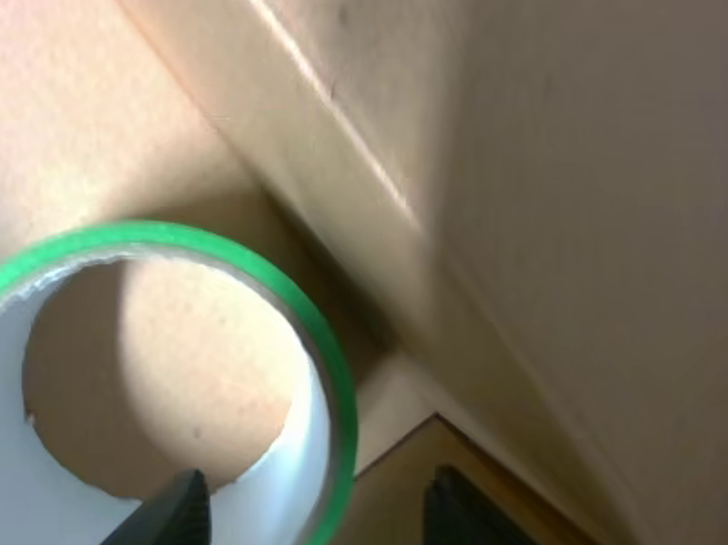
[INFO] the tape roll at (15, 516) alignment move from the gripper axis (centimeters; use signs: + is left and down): [6.7, 2.8]
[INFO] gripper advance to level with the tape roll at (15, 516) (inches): 1.1
